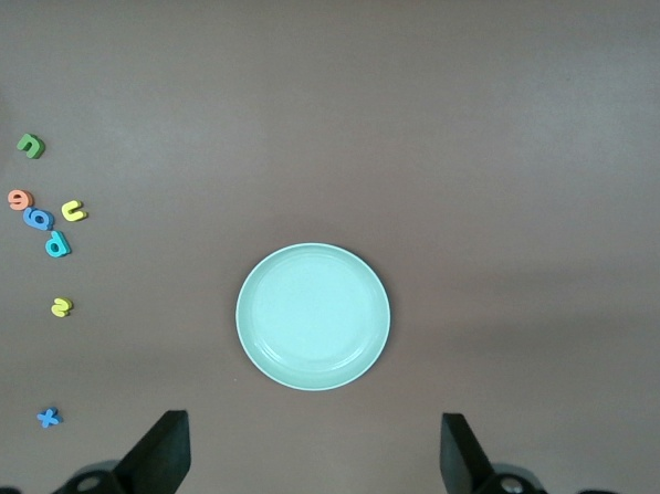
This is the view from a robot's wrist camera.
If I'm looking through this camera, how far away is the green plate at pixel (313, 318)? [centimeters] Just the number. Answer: 57.3
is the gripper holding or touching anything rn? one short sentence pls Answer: No, the gripper isn't holding or touching any object.
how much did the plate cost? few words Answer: Can't tell from the photo.
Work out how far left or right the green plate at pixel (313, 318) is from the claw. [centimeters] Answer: left by 3.1
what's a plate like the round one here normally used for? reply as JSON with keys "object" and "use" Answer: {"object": "plate", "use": "serving or holding food"}
